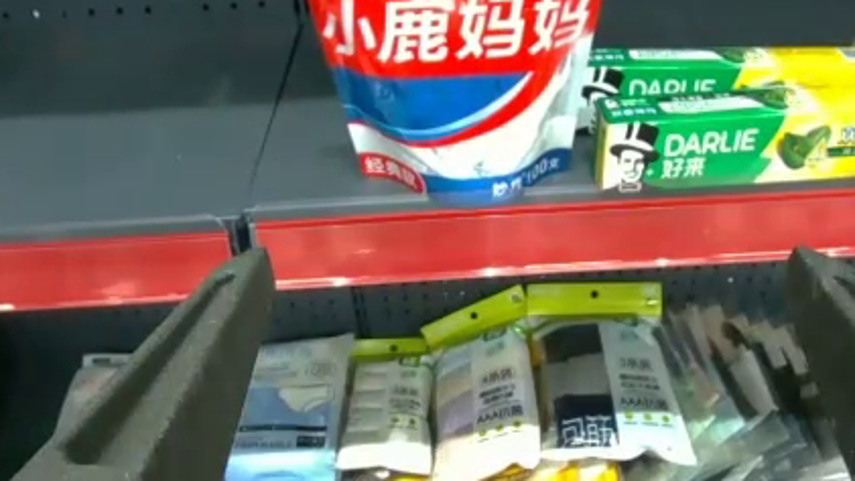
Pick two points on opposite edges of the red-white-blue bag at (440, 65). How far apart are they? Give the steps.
Real span ≈ 13.1 cm
Edge pixels: (330, 65), (585, 65)
Span in pixels = 585 − 330 = 255 px
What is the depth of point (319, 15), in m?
0.318
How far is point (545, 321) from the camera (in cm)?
76.0
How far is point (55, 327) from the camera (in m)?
0.821
